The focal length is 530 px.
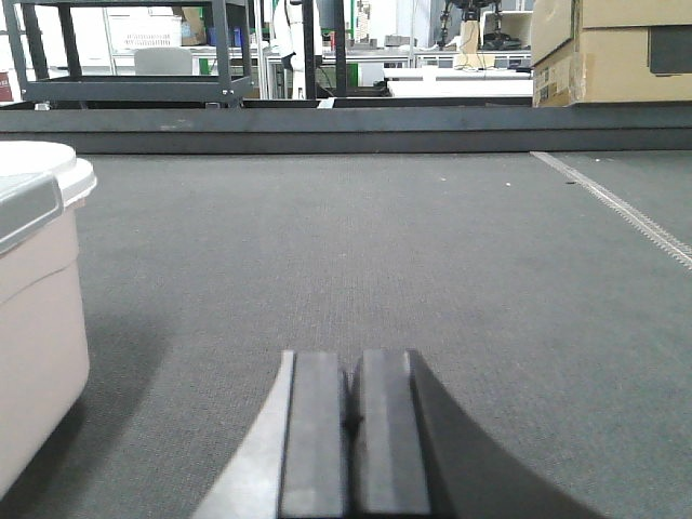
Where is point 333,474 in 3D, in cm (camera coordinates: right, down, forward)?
(-0.2, 3.3, 7.7)

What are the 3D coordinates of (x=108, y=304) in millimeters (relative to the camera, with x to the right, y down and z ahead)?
(-204, 55, 464)

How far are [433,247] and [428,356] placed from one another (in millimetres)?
205

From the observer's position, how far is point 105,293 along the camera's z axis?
0.484 m

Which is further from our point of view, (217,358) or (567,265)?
(567,265)

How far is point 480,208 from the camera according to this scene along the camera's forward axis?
0.687 metres

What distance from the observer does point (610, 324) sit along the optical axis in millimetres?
416

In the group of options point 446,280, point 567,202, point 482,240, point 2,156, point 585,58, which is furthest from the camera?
point 585,58

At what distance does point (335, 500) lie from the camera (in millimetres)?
72

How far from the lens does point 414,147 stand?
992 mm

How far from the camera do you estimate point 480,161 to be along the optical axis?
3.010ft

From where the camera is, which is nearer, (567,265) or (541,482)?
(541,482)

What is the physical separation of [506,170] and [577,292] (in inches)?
16.42

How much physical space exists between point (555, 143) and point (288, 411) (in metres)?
0.984

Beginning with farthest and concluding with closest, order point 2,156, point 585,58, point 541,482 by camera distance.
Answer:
point 585,58 > point 2,156 > point 541,482

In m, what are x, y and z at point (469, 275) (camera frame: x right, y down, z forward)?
(0.117, 0.032, 0.503)

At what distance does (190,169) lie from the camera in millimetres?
916

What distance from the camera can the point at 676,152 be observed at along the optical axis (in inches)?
35.65

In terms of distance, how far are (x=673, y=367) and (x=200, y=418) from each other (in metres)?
0.312

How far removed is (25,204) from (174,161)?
75.6cm

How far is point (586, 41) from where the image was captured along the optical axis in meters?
0.926

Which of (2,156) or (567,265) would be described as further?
(567,265)
